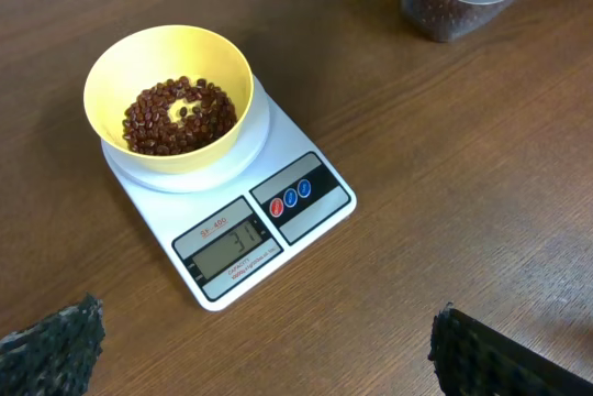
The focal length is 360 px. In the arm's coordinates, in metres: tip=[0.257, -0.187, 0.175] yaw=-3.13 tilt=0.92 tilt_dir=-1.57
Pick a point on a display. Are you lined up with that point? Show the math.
Display: at (239, 241)
Spot straight below the gripper: (265, 357)
Offset right in the image ≈ -0.021 m
Offset up in the image ≈ 0.083 m
Image right, in the arm's axes = (cos(yaw), sin(yaw)) = (cos(-3.13), sin(-3.13)) = (-1.000, -0.012)
Image up, in the arm's axes = (-sin(yaw), cos(yaw)) = (0.012, -1.000)
Move = offset right × image right + offset up × image up = -0.021 × (-1.000, -0.012) + 0.083 × (0.012, -1.000) = (0.022, -0.083) m
Goal = tip + move = (0.257, -0.187) + (0.022, -0.083) = (0.279, -0.270) m
Distance to move = √(0.022² + (-0.083)²) = 0.086 m
Lined up (within 0.02 m)? 0.086 ≥ 0.02, so no
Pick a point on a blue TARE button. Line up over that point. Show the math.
Blue TARE button: at (305, 186)
Spot straight below the gripper: (265, 357)
Offset right in the image ≈ 0.032 m
Offset up in the image ≈ 0.131 m
Image right, in the arm's axes = (cos(yaw), sin(yaw)) = (cos(-3.13), sin(-3.13)) = (-1.000, -0.012)
Image up, in the arm's axes = (-sin(yaw), cos(yaw)) = (0.012, -1.000)
Move = offset right × image right + offset up × image up = 0.032 × (-1.000, -0.012) + 0.131 × (0.012, -1.000) = (-0.030, -0.131) m
Goal = tip + move = (0.257, -0.187) + (-0.030, -0.131) = (0.227, -0.318) m
Distance to move = √((-0.030)² + (-0.131)²) = 0.134 m
Already lined up (within 0.02 m)? 0.134 ≥ 0.02, so no
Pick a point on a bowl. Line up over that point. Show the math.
Bowl: at (164, 53)
Spot straight below the gripper: (265, 357)
Offset right in the image ≈ -0.086 m
Offset up in the image ≈ 0.223 m
Image right, in the arm's axes = (cos(yaw), sin(yaw)) = (cos(-3.13), sin(-3.13)) = (-1.000, -0.012)
Image up, in the arm's axes = (-sin(yaw), cos(yaw)) = (0.012, -1.000)
Move = offset right × image right + offset up × image up = -0.086 × (-1.000, -0.012) + 0.223 × (0.012, -1.000) = (0.089, -0.222) m
Goal = tip + move = (0.257, -0.187) + (0.089, -0.222) = (0.346, -0.409) m
Distance to move = √(0.089² + (-0.222)²) = 0.239 m
Already lined up (within 0.02 m)? 0.239 ≥ 0.02, so no
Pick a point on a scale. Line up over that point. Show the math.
Scale: at (236, 213)
Spot straight below the gripper: (265, 357)
Offset right in the image ≈ -0.025 m
Offset up in the image ≈ 0.104 m
Image right, in the arm's axes = (cos(yaw), sin(yaw)) = (cos(-3.13), sin(-3.13)) = (-1.000, -0.012)
Image up, in the arm's axes = (-sin(yaw), cos(yaw)) = (0.012, -1.000)
Move = offset right × image right + offset up × image up = -0.025 × (-1.000, -0.012) + 0.104 × (0.012, -1.000) = (0.026, -0.104) m
Goal = tip + move = (0.257, -0.187) + (0.026, -0.104) = (0.283, -0.291) m
Distance to move = √(0.026² + (-0.104)²) = 0.107 m
Already lined up (within 0.02 m)? 0.107 ≥ 0.02, so no
